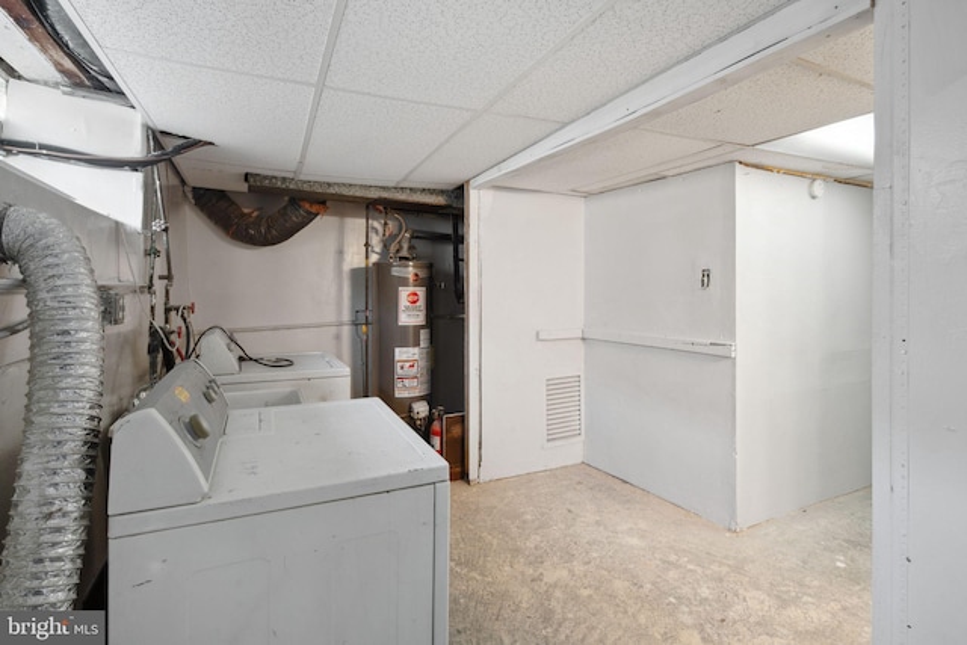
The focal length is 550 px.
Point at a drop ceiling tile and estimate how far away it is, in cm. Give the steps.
Location: (769, 106)
Edge pixels: (648, 127), (872, 91)
Apparent span = √((872 - 648)² + (127 - 91)²) = 227 px
Real span ≈ 110.0 cm
Depth = focal length × real span / apparent span = 550 × 110.0 / 227 = 266.5 cm
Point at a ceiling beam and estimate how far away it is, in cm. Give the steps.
Location: (357, 192)
Edge pixels: (245, 180), (463, 201)
Apparent span = √((463 - 245)² + (201 - 180)²) = 219 px
Real span ≈ 177.4 cm
Depth = focal length × real span / apparent span = 550 × 177.4 / 219 = 445.5 cm
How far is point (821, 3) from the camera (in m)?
1.946
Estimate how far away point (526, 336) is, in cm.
447.9
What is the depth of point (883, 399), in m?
1.819
